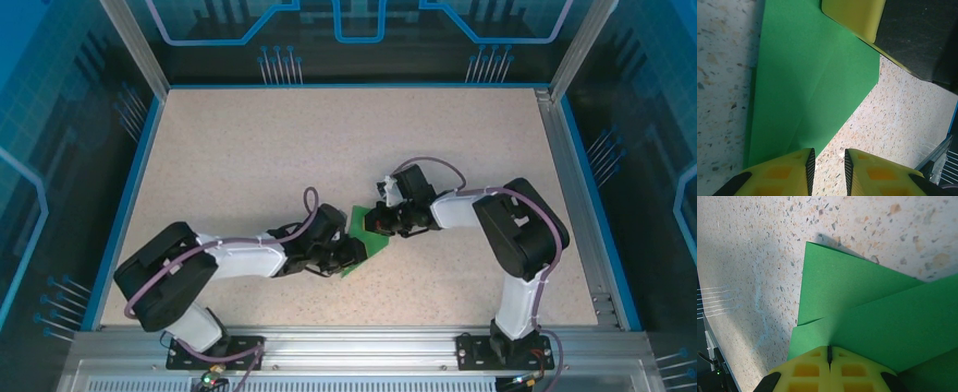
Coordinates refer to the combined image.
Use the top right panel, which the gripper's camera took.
> fingers to the green paper at 807,81 how far
A. 70 millimetres B. 46 millimetres
B. 46 millimetres
